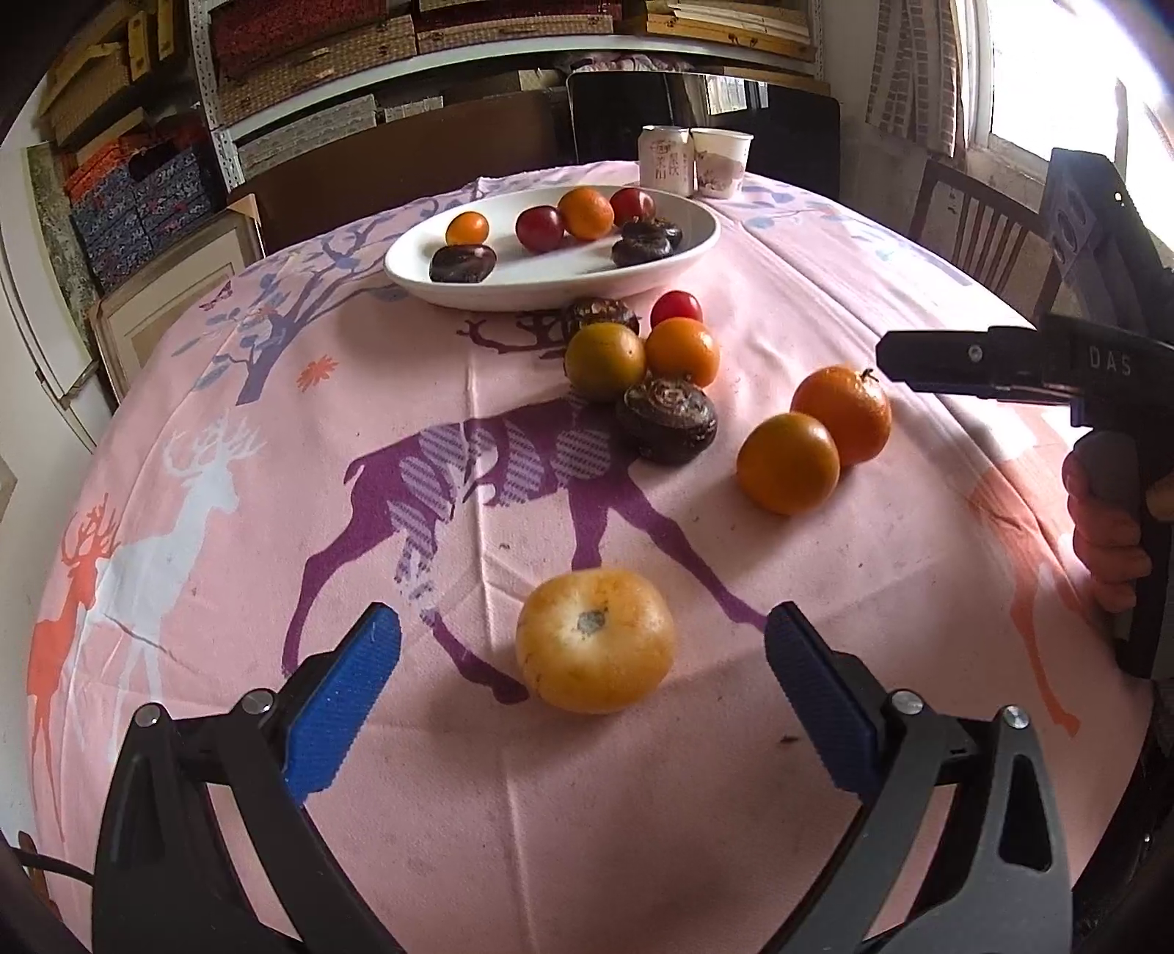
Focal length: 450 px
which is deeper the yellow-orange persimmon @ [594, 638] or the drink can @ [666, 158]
The drink can.
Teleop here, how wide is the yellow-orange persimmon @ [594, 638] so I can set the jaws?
1.6 inches.
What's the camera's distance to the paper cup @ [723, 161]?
15.7 inches.
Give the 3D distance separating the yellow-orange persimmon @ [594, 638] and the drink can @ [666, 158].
19.8 inches.
